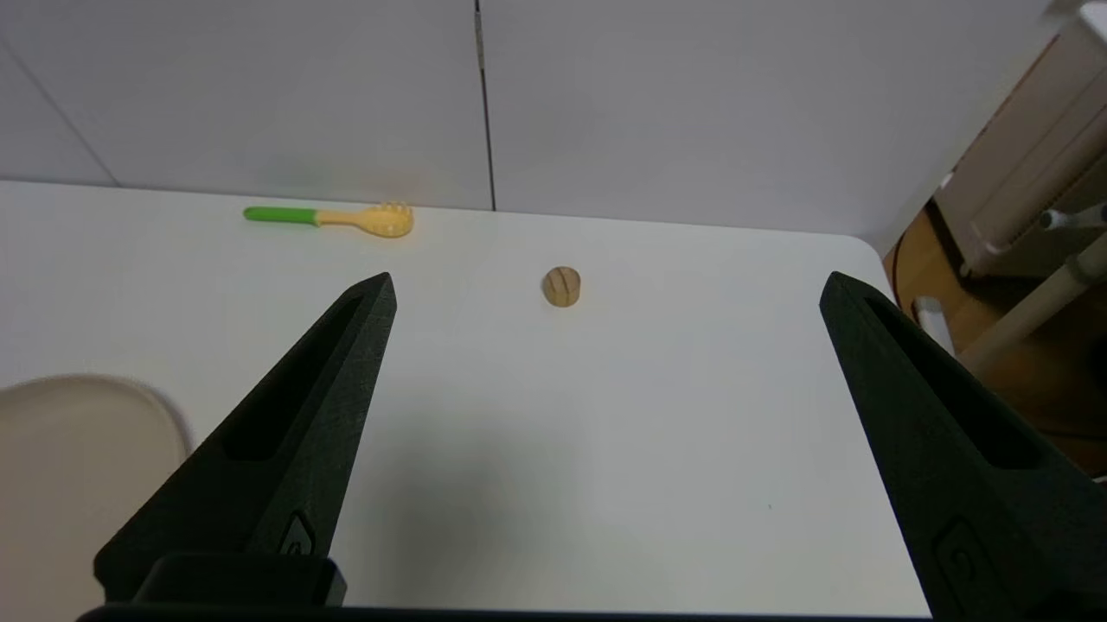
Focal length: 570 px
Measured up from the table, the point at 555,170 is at 5.9 cm.
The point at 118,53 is 15.1 cm above the table.
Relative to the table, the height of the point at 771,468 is 0.0 cm.
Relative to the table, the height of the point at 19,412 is 1.8 cm.
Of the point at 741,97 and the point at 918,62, the point at 741,97 is lower.
